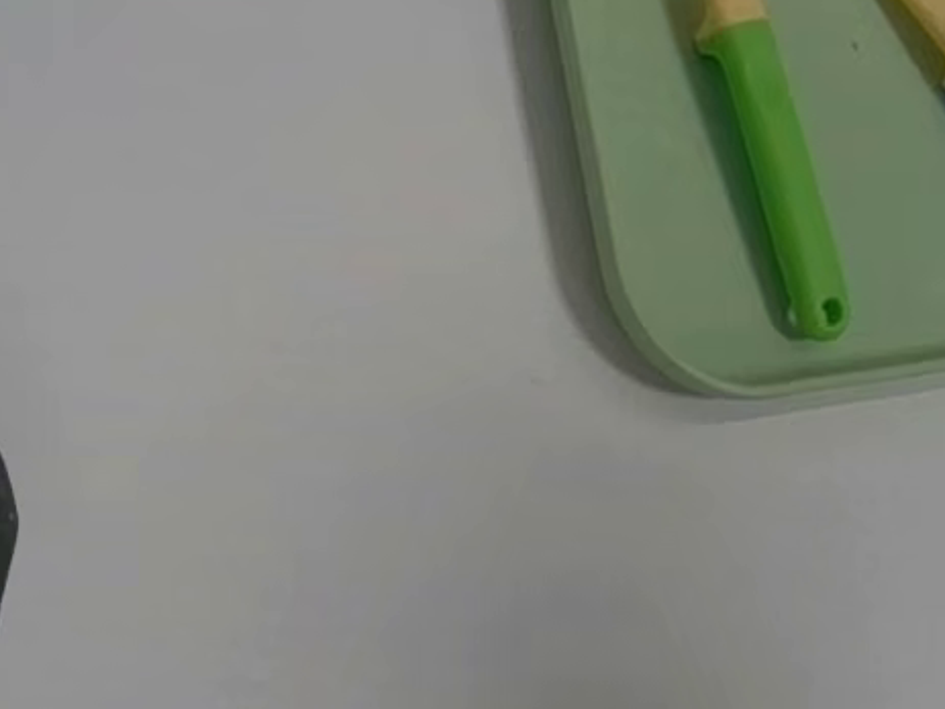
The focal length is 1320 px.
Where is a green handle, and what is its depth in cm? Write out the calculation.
Location: (739, 43)
Edge pixels: (732, 25), (838, 336)
Span in pixels = sqrt((838 - 732)**2 + (336 - 25)**2) = 329 px
Actual span ~ 7.7 cm
Depth = focal length * actual span / span in pixels = 1320 * 7.7 / 329 = 30.9 cm
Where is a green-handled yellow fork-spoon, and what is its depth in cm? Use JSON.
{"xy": [794, 213], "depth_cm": 31.0}
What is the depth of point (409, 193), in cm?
29.6
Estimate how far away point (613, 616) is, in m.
0.302
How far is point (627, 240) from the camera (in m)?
0.308
